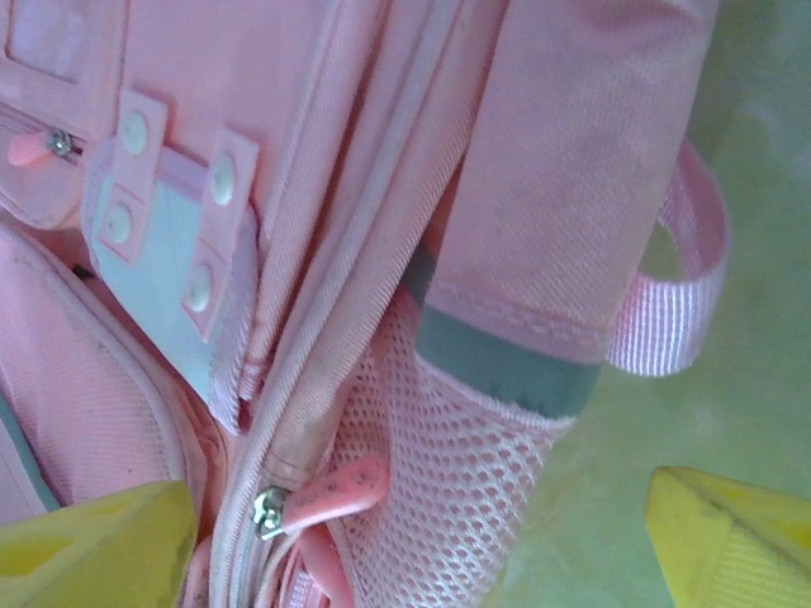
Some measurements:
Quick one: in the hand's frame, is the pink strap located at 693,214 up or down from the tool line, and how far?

4.8 centimetres up.

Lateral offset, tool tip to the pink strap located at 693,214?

5.5 centimetres right.

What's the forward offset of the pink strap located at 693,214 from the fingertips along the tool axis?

About 2.7 centimetres.

